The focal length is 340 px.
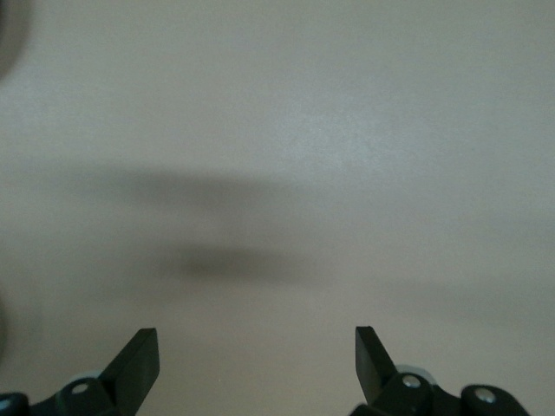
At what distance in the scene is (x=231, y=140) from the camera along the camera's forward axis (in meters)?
0.327

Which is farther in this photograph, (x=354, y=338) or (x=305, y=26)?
(x=354, y=338)

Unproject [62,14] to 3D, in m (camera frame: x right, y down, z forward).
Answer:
(-0.203, -0.183, 0.311)

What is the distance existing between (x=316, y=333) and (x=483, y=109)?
0.280 m

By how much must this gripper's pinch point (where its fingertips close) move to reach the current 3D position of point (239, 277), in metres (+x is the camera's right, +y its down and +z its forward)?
(-0.030, 0.011, 0.184)

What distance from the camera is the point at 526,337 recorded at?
14.02 inches

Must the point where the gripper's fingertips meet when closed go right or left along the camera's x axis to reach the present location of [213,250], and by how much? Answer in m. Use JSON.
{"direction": "left", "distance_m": 0.056}

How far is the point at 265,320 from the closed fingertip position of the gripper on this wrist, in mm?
199

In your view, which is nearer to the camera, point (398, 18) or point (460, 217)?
point (398, 18)

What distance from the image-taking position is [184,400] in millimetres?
369

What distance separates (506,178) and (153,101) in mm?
355

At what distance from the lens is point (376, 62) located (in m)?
0.315

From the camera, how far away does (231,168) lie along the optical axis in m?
0.331

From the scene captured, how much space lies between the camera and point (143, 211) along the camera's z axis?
0.338 m

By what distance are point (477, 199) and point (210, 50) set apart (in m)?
0.299

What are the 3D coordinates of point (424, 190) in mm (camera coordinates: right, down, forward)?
(144, -19, 333)

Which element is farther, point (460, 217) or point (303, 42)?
point (460, 217)

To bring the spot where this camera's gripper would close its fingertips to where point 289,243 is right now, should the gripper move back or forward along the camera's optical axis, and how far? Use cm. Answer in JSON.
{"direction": "forward", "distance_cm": 17.8}

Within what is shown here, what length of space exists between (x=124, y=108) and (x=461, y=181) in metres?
0.339

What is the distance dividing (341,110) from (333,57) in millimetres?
49

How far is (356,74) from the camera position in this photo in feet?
1.040

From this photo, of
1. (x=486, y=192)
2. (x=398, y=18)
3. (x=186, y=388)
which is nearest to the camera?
(x=398, y=18)

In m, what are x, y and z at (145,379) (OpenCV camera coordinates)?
(-0.054, 0.069, 0.134)

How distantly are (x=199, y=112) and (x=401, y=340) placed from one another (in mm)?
315

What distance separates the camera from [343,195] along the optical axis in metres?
0.334

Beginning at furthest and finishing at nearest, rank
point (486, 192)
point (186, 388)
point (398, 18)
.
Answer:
point (186, 388) > point (486, 192) > point (398, 18)

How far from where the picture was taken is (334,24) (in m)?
0.311
